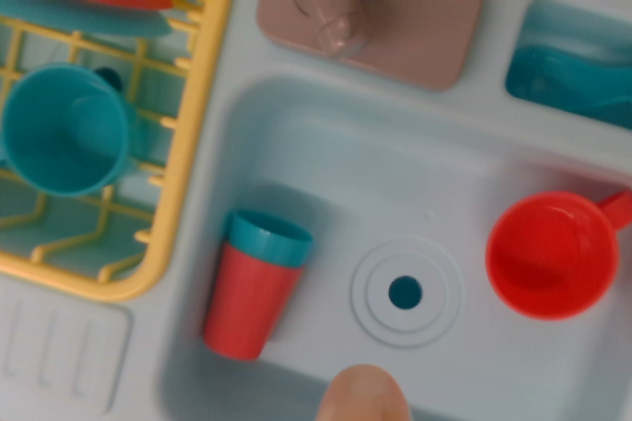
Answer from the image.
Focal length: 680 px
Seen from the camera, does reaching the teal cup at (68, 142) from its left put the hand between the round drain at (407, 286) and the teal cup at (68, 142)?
No.
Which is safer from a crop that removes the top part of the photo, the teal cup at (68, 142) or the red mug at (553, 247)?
The red mug.
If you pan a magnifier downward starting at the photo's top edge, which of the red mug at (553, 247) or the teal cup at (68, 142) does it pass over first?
The teal cup.
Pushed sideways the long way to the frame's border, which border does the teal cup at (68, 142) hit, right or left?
Right.
